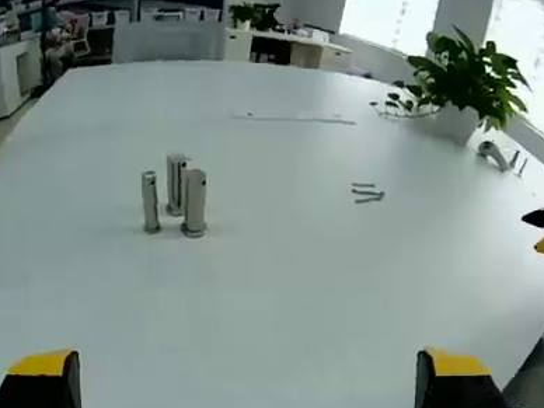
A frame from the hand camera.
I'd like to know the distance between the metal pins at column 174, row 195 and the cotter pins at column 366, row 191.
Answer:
about 0.267 m
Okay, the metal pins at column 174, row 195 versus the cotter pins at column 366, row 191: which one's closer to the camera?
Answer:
the metal pins
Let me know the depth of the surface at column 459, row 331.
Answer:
about 0.239 m
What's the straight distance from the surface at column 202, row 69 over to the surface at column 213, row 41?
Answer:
about 0.239 m
